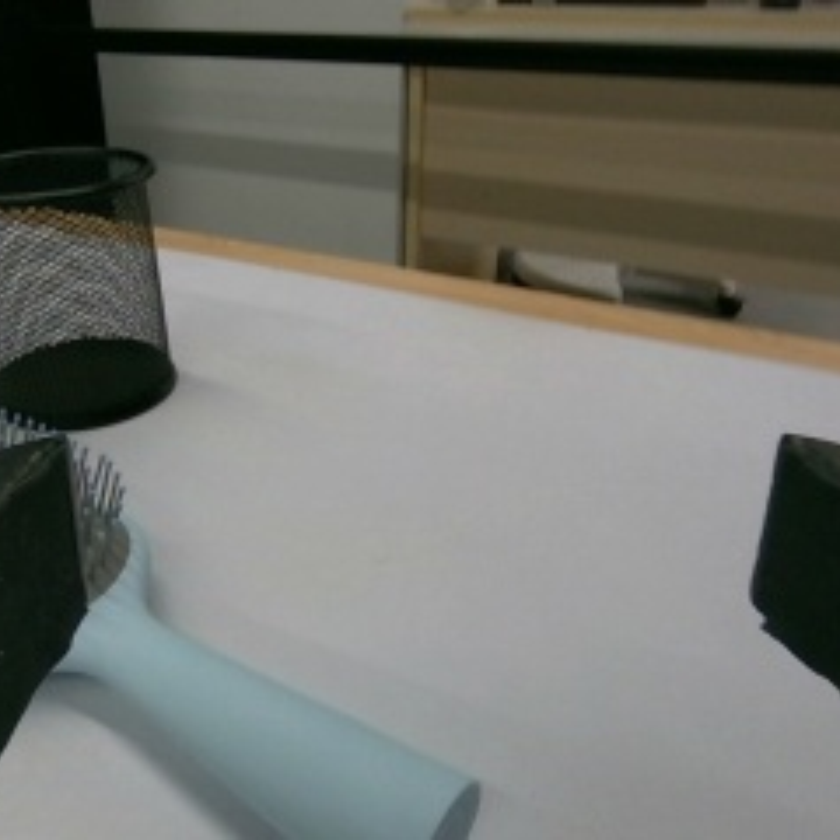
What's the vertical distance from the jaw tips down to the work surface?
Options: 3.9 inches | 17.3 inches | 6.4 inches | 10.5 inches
3.9 inches
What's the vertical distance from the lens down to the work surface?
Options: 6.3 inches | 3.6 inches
6.3 inches
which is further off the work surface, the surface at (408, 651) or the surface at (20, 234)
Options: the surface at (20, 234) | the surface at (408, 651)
the surface at (20, 234)
